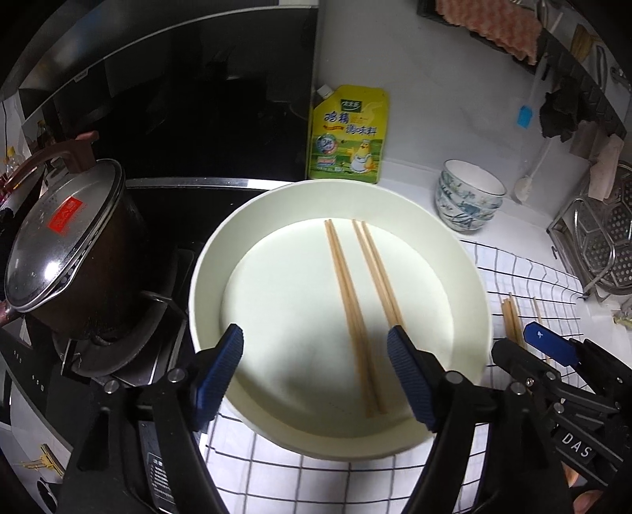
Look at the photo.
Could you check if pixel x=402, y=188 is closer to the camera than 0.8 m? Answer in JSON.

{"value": true}

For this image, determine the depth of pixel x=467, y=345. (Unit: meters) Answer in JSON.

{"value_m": 0.205}

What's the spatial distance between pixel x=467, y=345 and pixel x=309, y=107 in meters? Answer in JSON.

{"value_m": 0.349}

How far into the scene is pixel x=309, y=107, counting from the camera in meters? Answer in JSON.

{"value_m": 0.280}

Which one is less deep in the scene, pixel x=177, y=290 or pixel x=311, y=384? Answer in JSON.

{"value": "pixel x=311, y=384"}

